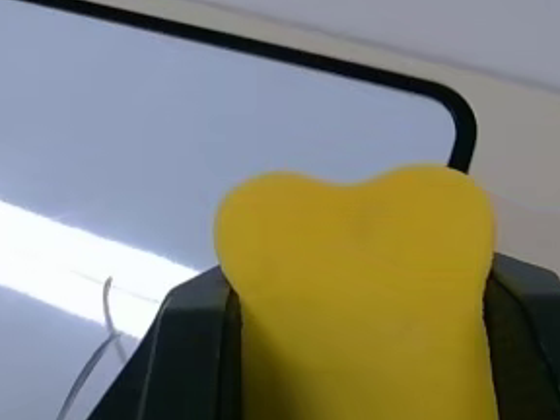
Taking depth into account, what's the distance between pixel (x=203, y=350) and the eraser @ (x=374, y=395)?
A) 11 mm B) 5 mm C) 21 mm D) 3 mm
C
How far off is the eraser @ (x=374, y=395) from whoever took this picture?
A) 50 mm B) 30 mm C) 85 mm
C
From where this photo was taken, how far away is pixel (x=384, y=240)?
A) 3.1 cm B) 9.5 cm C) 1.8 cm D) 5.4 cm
B
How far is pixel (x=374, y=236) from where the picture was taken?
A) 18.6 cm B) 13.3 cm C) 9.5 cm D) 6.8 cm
C
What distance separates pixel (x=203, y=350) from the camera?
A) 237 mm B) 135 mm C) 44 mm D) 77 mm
D
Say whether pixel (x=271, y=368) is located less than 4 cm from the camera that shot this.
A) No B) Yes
A
